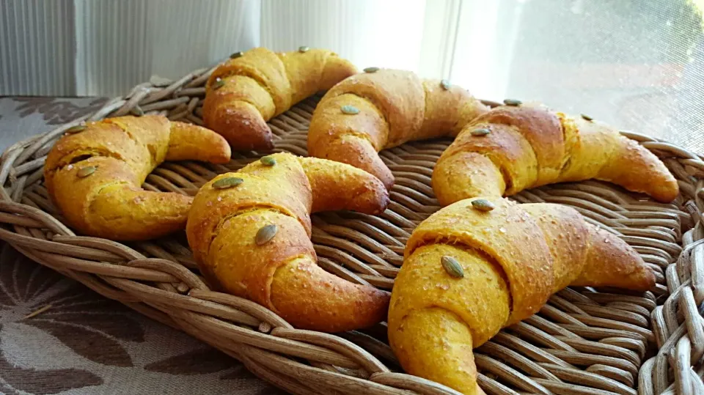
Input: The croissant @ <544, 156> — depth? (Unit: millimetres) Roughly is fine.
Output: Approx. 538 mm
